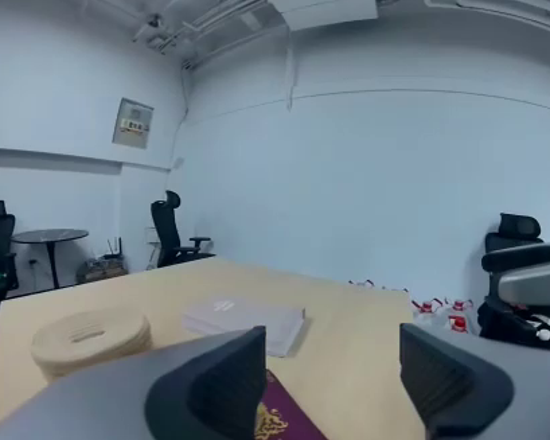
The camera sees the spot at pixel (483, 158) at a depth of 95.9 centimetres.
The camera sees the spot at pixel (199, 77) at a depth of 268.0 centimetres.
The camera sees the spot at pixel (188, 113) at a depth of 274.0 centimetres.
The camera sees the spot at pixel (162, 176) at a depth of 274.8 centimetres.
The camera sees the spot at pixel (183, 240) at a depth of 273.3 centimetres.
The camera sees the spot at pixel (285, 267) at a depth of 189.0 centimetres.
